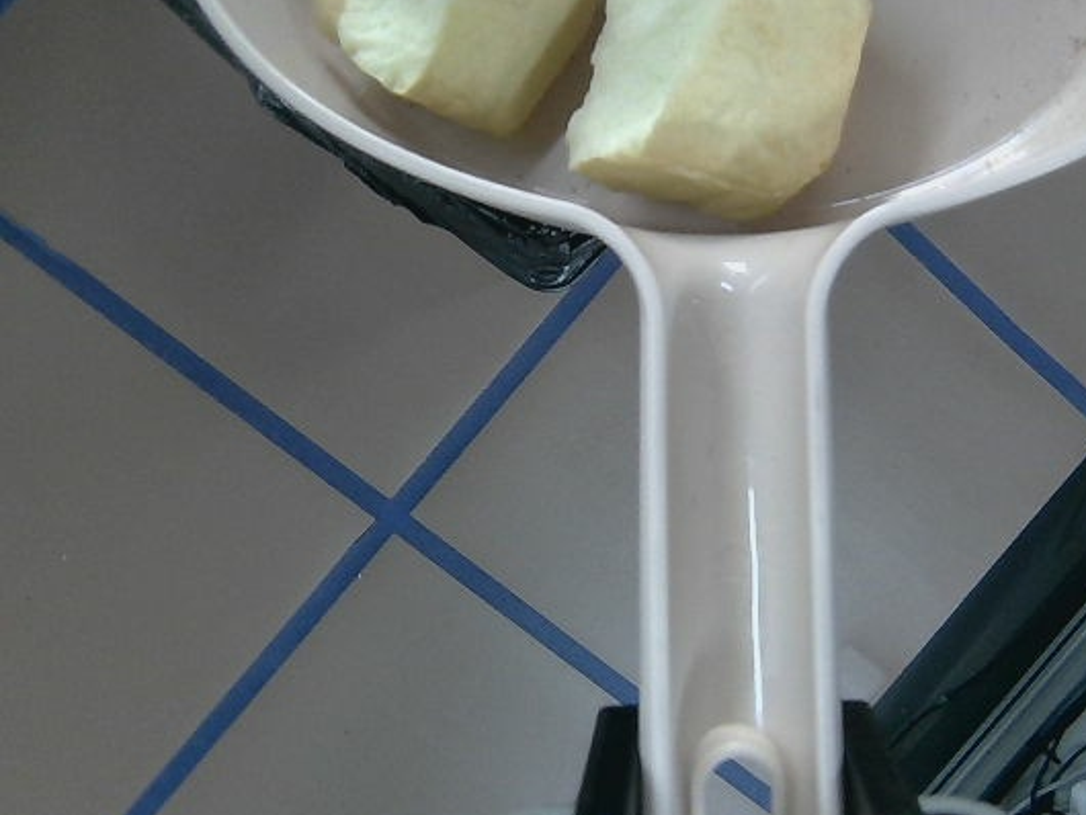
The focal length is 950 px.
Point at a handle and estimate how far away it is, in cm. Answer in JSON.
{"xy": [740, 687], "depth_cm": 14.1}
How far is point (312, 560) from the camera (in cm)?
40.0
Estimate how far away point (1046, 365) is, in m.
0.441
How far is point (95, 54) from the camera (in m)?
0.359
